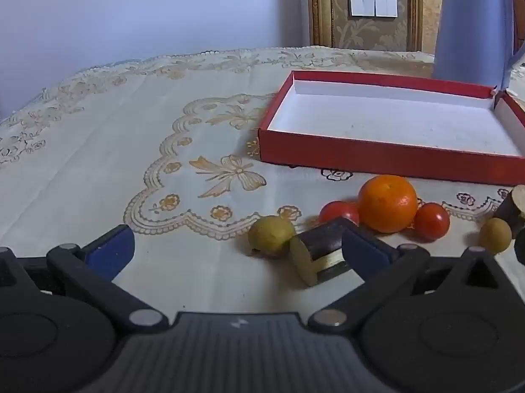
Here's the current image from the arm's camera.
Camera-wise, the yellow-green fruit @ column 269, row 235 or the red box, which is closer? the yellow-green fruit
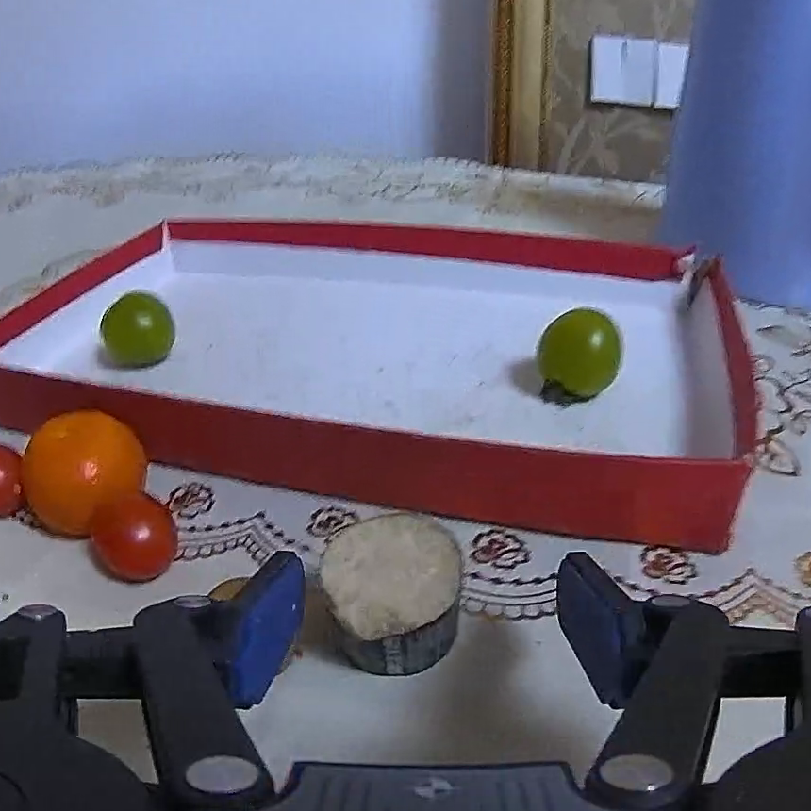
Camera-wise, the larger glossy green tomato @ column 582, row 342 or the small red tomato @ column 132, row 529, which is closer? the small red tomato
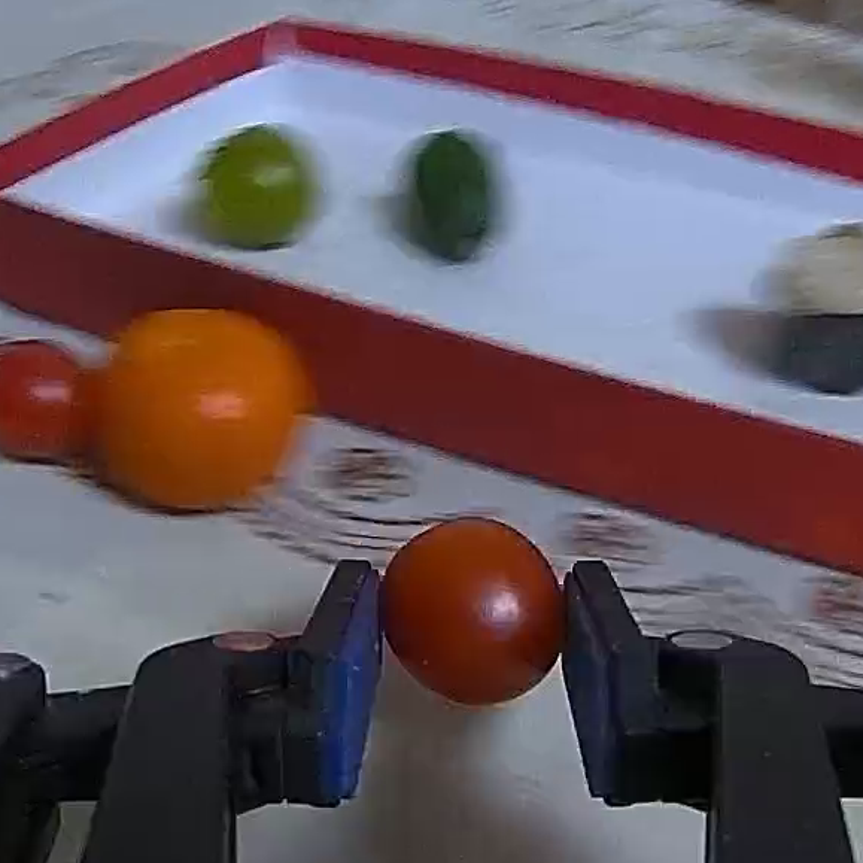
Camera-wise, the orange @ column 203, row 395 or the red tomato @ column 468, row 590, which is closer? the red tomato
